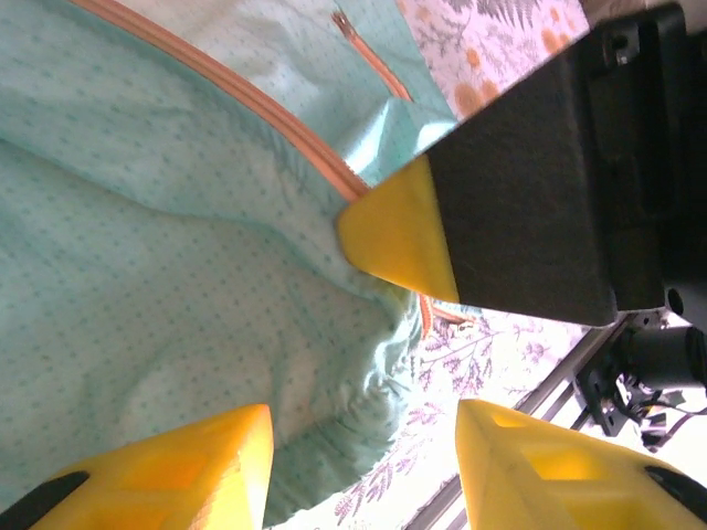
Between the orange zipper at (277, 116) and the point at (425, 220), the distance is 5.7 centimetres.
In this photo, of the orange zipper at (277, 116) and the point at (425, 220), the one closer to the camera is the point at (425, 220).
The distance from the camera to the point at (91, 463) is 6.8 centimetres.
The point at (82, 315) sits 18.3 centimetres from the camera.
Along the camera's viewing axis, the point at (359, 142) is 28.7 centimetres out.
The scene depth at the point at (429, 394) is 30.2 centimetres.
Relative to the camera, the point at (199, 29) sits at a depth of 24.5 centimetres.
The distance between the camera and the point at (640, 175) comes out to 8.7 centimetres.
